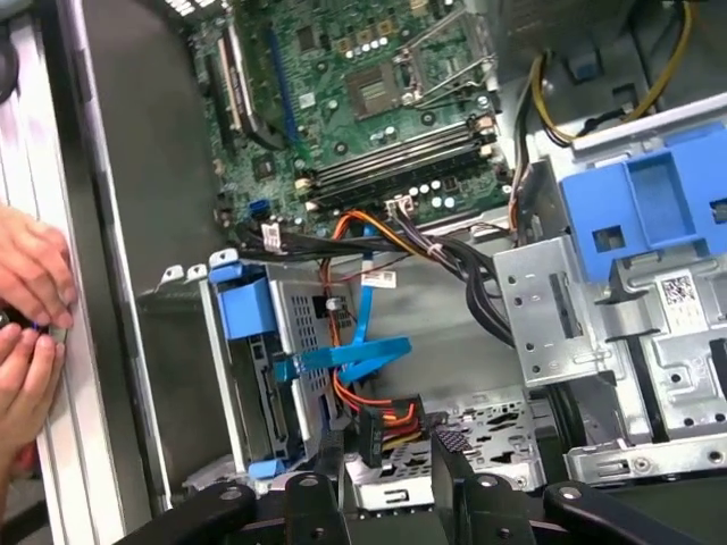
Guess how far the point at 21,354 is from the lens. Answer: 43.2cm.
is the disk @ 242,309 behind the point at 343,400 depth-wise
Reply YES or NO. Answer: NO.
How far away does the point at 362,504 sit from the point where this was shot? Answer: 21.0cm.
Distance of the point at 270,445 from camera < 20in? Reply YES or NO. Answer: YES.
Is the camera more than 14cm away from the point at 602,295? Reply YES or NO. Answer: YES.
